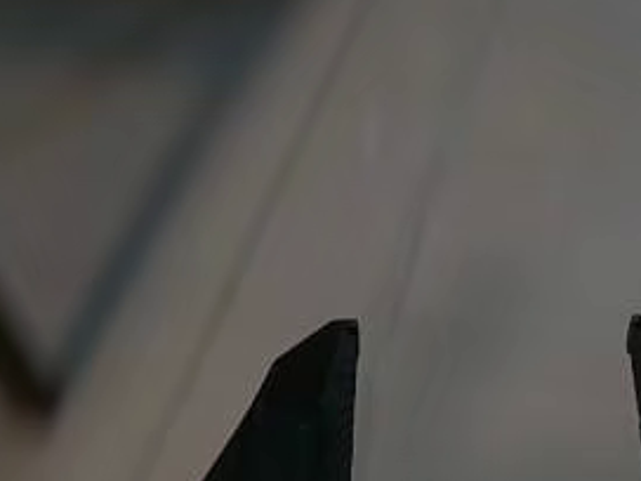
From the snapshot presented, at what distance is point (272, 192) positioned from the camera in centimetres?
113.3

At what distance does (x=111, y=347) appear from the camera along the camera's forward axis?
1016 millimetres

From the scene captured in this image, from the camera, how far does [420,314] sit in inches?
38.92

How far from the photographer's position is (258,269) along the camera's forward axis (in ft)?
3.465
